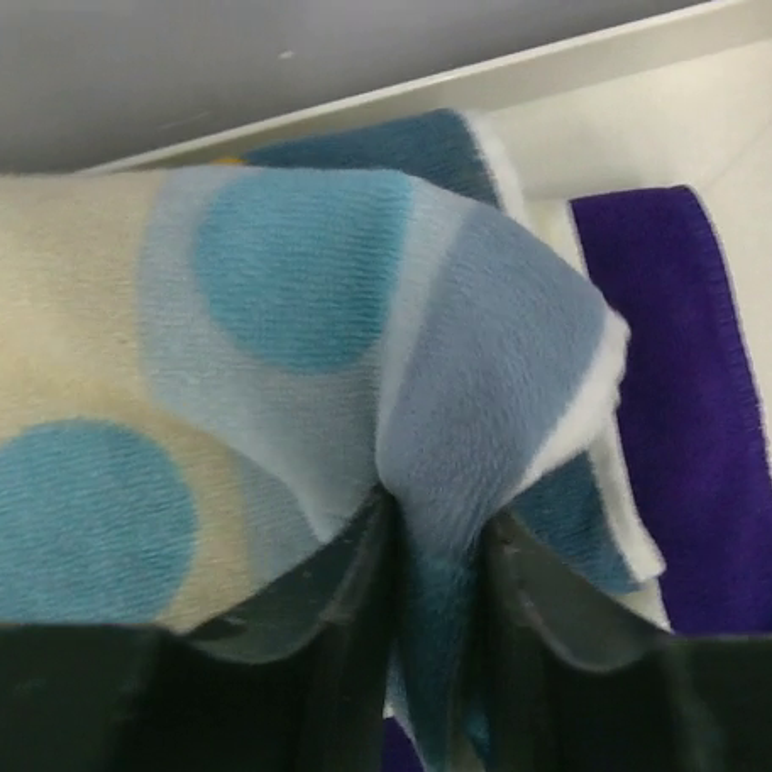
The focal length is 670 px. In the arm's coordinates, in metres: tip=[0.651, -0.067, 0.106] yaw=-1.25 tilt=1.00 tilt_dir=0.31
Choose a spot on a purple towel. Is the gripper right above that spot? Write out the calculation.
Purple towel: pixel (742, 574)
Spot straight below the gripper: (437, 501)
Error right in the picture ≈ 0.077 m
Error up in the picture ≈ -0.018 m
Picture right, in the arm's axes = (cos(yaw), sin(yaw)) = (cos(-1.25), sin(-1.25)) = (0.315, -0.949)
Picture up, in the arm's axes = (-sin(yaw), cos(yaw)) = (0.949, 0.315)
Move = error right × picture right + error up × picture up = 0.077 × (0.315, -0.949) + (-0.018) × (0.949, 0.315) = (0.007, -0.079) m
New position = tip + move = (0.651, -0.067) + (0.007, -0.079) = (0.658, -0.146) m
Distance to move = √(0.007² + (-0.079)²) = 0.079 m
Lined up (within 0.02 m)? 0.079 ≥ 0.02, so no
